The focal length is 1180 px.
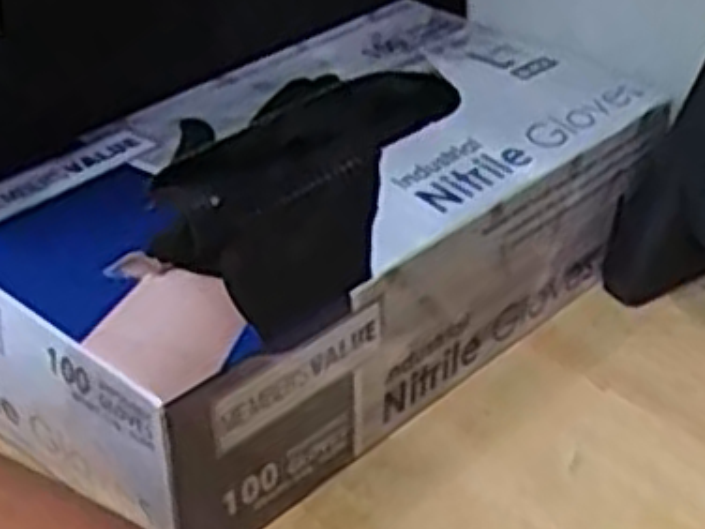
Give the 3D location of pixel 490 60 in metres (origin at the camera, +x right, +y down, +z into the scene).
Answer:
(0.048, -0.070, 0.420)

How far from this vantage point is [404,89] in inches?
15.87

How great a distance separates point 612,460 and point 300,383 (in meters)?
0.100

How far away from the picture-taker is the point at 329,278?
312 millimetres

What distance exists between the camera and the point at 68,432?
1.035 ft

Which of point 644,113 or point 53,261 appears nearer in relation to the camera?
point 53,261

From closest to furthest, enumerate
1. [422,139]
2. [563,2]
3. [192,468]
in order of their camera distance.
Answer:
[192,468] → [422,139] → [563,2]

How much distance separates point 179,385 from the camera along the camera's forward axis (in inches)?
10.95

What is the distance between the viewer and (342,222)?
33.3 cm

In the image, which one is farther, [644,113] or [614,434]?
[644,113]

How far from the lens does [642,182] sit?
0.404 metres

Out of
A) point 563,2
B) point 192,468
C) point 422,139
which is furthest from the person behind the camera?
point 563,2

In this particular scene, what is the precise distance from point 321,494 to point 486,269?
8.3 cm

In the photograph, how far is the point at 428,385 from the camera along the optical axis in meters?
0.358

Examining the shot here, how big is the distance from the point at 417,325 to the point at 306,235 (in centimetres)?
4.2

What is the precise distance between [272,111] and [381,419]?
11.0 centimetres

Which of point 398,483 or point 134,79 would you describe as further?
point 134,79

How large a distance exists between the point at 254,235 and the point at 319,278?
0.078 ft

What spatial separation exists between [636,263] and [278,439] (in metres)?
0.149

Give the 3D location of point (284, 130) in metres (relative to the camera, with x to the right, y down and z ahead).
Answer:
(-0.022, -0.042, 0.379)

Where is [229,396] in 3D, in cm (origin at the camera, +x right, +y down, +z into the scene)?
(-3.0, 3.3, 28.9)

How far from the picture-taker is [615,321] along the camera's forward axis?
40.1cm

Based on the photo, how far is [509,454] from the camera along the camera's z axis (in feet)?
1.125
